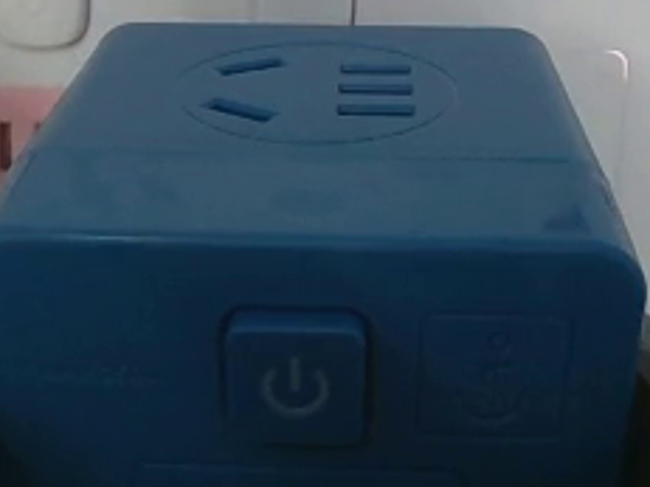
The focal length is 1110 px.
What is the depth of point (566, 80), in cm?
16.9
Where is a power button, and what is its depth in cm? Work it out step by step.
Pixel: (294, 364)
Endpoints: (226, 377), (364, 377)
Size in the image = 364 − 226 = 138 px
Actual size ≈ 1.2 cm
Distance from the camera = focal length × actual size ÷ size in the image = 1110 × 1.2 ÷ 138 = 9.7 cm
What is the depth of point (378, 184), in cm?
10.1
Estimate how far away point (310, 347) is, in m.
0.093
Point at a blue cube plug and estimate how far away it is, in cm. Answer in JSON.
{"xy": [302, 280], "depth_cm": 9.2}
